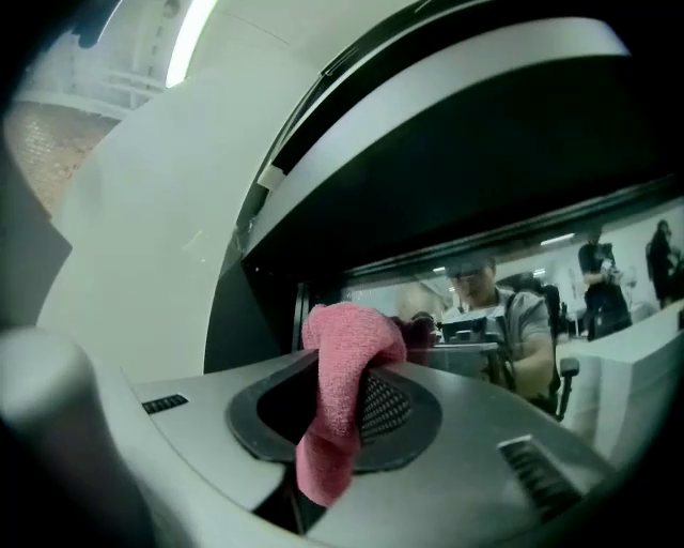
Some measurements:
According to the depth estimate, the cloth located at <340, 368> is 8 cm from the camera.
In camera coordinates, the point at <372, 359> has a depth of 9 cm.
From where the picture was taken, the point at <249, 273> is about 17 cm away.
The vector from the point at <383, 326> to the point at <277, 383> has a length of 6 cm.
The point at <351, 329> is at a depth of 9 cm.
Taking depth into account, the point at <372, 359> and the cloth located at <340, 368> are 2 cm apart.
